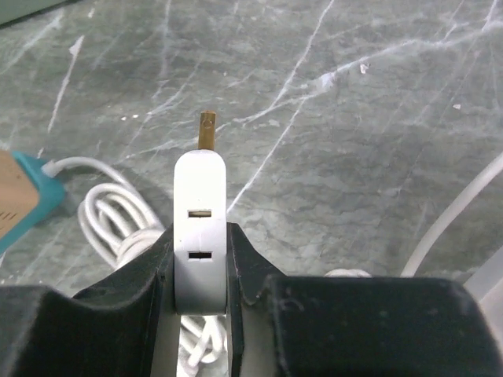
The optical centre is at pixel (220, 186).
Camera-frame coordinates of the white adapter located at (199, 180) (x right, y down, z forward), in cm?
-0.7, -0.2, 10.7
